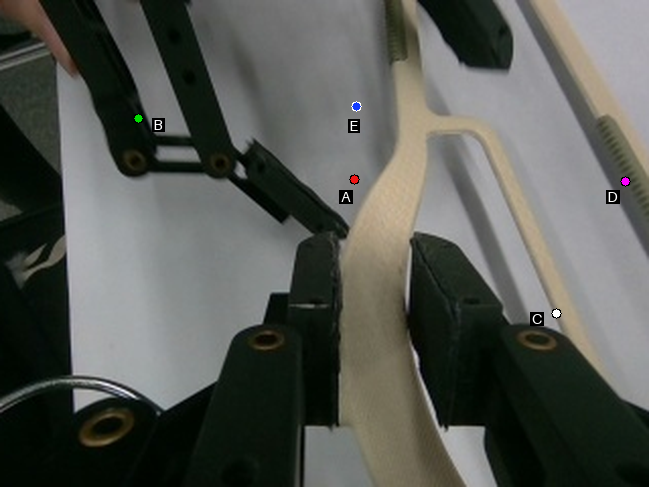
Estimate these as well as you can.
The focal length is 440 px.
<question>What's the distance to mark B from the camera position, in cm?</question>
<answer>Close to 11.6 cm.</answer>
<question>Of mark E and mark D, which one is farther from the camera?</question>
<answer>Mark E sits farther back.</answer>
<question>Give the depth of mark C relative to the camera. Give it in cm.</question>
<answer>14.1 cm.</answer>
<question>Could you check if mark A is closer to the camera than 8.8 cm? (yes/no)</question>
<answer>No.</answer>
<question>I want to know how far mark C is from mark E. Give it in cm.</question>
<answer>Looks like 10.9 cm.</answer>
